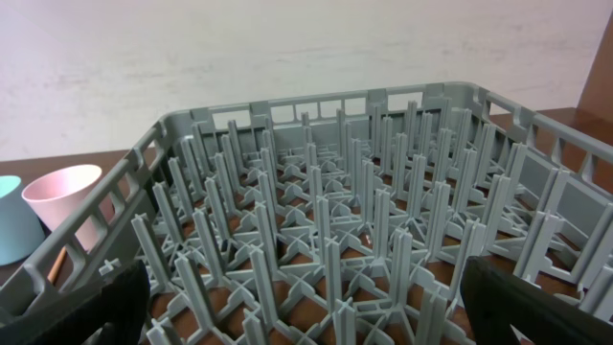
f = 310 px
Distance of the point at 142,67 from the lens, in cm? Approximately 54.7 cm.
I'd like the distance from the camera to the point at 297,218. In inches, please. Somewhere near 14.6 in.
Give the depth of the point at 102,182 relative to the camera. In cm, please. 30.8 cm from the camera.
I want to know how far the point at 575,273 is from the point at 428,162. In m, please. Roughly 0.211 m in a straight line.
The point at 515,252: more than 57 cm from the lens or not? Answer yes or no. no
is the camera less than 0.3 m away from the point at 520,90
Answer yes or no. no
